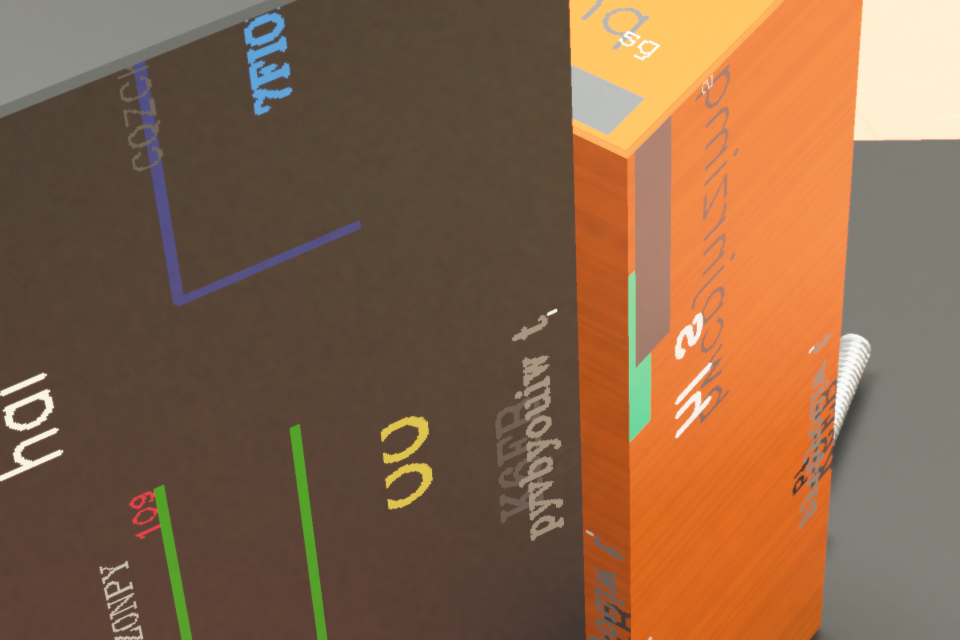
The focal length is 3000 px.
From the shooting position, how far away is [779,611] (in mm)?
614

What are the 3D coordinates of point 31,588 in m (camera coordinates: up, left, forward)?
(-0.031, 0.052, 0.347)

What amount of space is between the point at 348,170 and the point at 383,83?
0.038 ft

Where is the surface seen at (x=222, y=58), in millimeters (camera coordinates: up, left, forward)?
(27, 26, 309)

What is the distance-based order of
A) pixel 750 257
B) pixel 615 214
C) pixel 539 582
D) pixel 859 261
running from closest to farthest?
pixel 539 582 → pixel 615 214 → pixel 750 257 → pixel 859 261

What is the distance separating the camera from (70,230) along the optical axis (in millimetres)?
313

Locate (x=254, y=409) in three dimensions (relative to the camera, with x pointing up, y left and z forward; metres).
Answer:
(-0.010, 0.026, 0.347)

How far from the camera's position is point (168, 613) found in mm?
363

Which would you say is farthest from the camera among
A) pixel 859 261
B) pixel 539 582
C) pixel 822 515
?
pixel 859 261

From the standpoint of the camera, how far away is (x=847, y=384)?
676mm

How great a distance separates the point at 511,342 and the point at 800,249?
0.18 m

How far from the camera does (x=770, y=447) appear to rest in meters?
0.57

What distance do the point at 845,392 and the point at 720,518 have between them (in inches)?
4.67

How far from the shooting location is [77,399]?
331 millimetres

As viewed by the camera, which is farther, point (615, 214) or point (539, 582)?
point (615, 214)

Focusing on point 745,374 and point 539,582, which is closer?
point 539,582

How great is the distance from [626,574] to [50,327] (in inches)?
9.16

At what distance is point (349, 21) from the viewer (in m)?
0.32

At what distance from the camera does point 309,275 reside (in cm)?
33.7

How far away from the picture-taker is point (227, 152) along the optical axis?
0.32 metres

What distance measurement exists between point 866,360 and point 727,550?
0.12m

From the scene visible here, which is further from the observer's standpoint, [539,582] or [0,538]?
[539,582]

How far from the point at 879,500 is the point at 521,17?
35.5 cm
